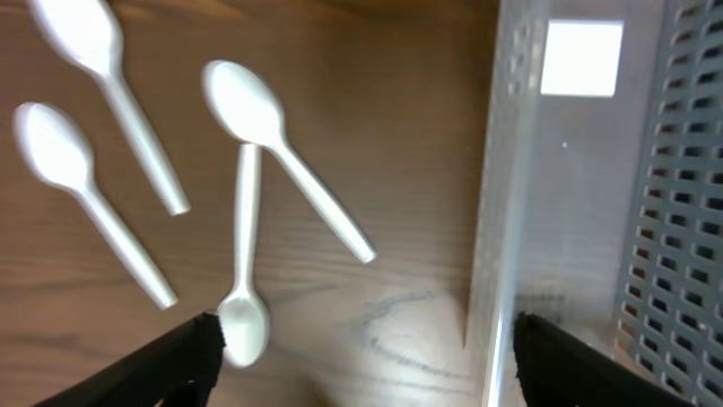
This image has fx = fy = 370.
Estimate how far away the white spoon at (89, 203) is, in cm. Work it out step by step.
Actual span ≈ 16.6 cm
Endpoints: (24, 104), (159, 307)
Span in pixels = √((159 − 24)² + (307 − 104)²) = 244 px
Depth = focal length × actual span ÷ span in pixels = 370 × 16.6 ÷ 244 = 25.2 cm
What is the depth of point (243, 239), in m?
0.261
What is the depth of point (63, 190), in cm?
25.7
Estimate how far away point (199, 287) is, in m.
0.268
